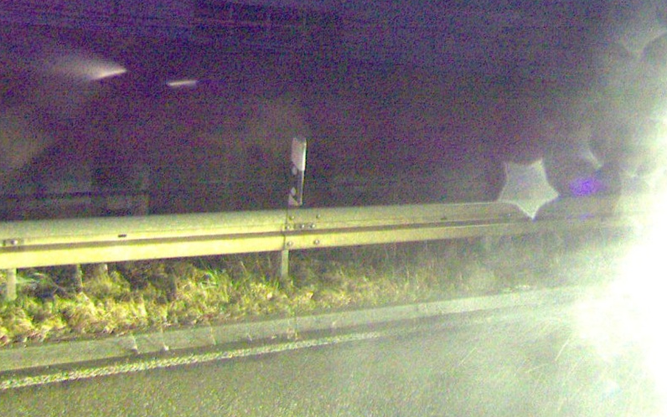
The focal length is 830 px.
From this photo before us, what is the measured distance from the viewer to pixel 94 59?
16.1m

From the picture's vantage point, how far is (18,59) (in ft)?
51.0

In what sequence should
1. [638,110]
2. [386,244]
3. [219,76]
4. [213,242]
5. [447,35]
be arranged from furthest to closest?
1. [447,35]
2. [638,110]
3. [219,76]
4. [386,244]
5. [213,242]

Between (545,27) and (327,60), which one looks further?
(545,27)

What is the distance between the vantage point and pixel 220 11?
966 inches

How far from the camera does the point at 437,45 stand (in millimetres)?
27569

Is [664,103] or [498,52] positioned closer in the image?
[664,103]

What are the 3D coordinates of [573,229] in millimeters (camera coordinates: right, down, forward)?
(2453, 204, 8312)

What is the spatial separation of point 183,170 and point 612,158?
42.4ft

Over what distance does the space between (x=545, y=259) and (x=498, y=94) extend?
1333 centimetres

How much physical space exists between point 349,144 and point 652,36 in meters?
13.7

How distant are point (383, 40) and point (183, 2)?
6.66 m

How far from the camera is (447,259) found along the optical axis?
7.17 meters

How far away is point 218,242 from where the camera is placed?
6.12 meters

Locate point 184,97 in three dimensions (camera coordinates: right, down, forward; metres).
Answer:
(-3.36, -2.44, 18.90)

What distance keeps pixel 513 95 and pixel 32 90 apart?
1117cm

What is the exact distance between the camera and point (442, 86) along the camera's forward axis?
19.5 meters

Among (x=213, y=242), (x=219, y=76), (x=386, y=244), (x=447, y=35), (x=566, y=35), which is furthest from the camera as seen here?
(x=566, y=35)

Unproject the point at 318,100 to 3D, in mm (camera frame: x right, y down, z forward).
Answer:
(-331, -2535, 20115)

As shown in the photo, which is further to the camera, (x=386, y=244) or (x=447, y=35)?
(x=447, y=35)

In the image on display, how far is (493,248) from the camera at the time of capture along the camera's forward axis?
776 centimetres

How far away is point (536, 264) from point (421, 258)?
1.04 metres

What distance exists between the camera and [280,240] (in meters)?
6.36
